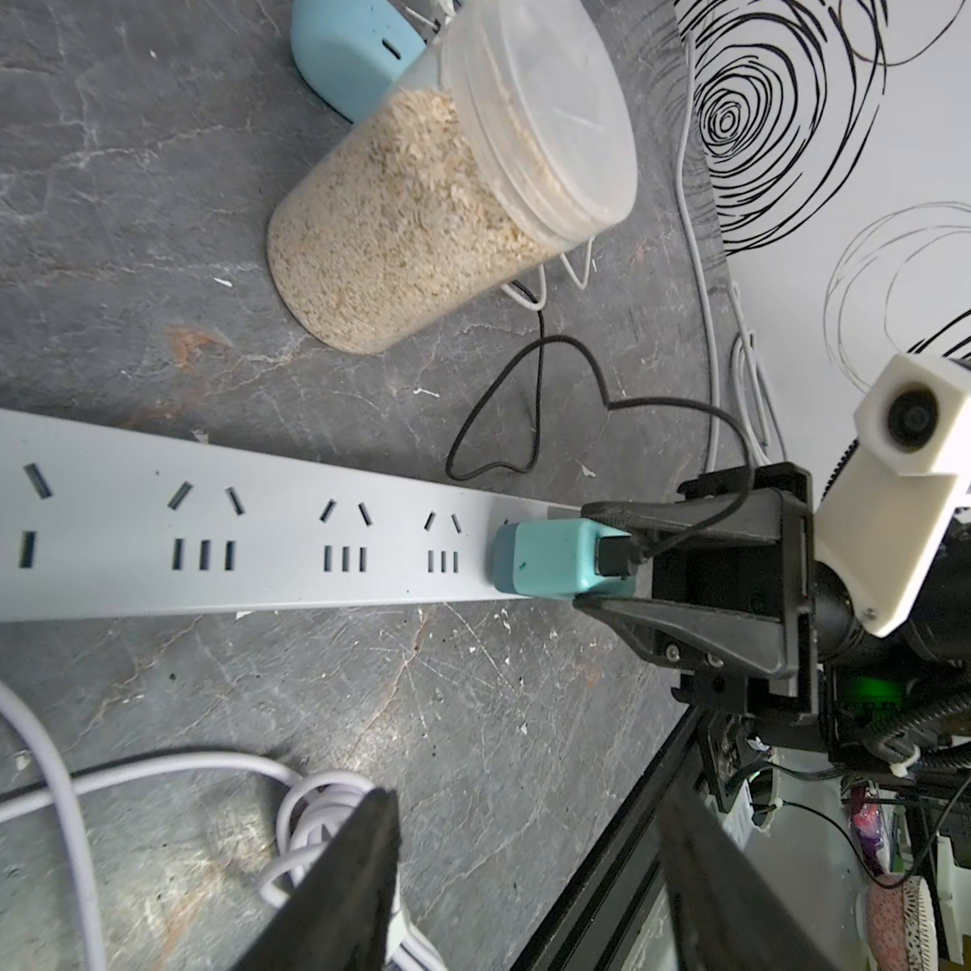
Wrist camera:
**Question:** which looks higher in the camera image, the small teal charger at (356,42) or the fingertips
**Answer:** In the camera image, the small teal charger at (356,42) appears higher than the fingertips.

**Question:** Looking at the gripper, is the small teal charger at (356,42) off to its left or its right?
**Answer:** Left, that's it.

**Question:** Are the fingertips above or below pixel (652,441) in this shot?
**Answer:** In the shot, the fingertips are below pixel (652,441).

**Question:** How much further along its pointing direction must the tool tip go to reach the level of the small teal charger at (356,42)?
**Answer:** 196 millimetres.

